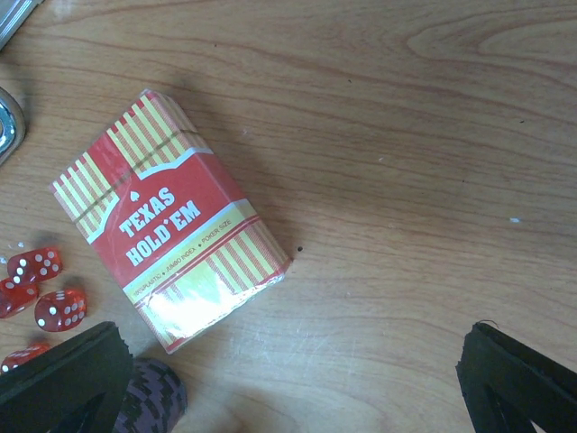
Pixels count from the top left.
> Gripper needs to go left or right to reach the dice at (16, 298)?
left
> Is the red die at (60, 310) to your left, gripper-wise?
yes
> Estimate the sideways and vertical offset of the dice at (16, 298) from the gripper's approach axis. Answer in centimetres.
13.8 centimeters to the left and 4.0 centimeters down
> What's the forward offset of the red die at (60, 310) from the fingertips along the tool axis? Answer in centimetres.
5.7 centimeters
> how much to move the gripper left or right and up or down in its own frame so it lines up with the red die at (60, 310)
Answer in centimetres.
11.0 centimeters to the left and 4.1 centimeters down
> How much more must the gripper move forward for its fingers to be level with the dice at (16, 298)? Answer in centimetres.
6.5 centimeters
